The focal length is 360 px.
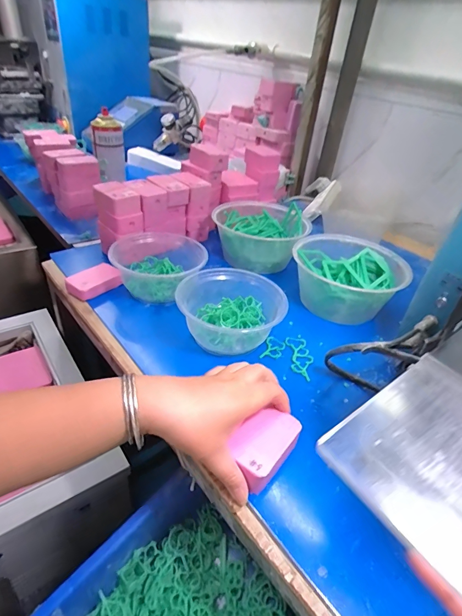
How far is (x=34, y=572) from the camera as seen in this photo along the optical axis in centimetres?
46.9

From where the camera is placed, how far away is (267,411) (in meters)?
0.347

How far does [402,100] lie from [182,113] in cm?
73.7

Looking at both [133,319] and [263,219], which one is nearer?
[133,319]

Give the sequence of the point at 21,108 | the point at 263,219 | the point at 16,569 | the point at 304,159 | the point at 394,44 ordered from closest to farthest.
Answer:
the point at 16,569
the point at 263,219
the point at 394,44
the point at 304,159
the point at 21,108

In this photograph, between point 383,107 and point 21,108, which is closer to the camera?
point 383,107

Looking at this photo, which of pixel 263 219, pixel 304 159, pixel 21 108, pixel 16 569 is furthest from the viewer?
pixel 21 108

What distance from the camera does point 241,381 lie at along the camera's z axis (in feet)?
1.080

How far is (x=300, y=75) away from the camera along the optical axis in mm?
945

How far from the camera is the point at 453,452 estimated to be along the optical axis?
0.194 m

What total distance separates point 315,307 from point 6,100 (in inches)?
44.84

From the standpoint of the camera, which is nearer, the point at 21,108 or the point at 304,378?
the point at 304,378

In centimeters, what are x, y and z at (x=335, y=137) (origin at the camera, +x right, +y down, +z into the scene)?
(25.2, -40.9, 87.1)

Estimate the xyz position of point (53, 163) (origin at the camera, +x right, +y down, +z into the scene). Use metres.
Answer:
(-0.342, -0.279, 0.697)

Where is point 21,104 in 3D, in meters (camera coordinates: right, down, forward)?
(-0.632, -0.613, 1.094)

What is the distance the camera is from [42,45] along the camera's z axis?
1.032 metres

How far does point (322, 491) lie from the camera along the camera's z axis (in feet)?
1.047

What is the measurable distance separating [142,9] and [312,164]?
0.714m

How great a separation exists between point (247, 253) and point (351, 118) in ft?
1.623

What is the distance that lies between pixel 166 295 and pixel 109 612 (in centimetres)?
35.7

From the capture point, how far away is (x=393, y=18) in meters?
0.717

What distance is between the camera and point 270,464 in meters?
0.304

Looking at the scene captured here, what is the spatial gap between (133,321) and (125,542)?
26.2 cm
